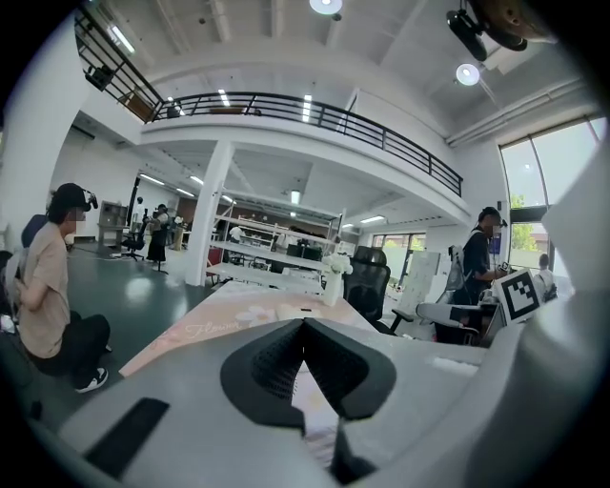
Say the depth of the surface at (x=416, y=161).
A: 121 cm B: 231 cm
B
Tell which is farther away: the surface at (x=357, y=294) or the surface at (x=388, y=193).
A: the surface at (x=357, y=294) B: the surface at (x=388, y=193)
B
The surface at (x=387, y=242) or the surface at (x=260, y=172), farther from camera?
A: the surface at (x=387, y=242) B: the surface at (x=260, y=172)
A
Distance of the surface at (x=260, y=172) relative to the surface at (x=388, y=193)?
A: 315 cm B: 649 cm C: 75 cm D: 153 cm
A
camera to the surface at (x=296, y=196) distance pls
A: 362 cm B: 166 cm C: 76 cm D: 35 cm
A
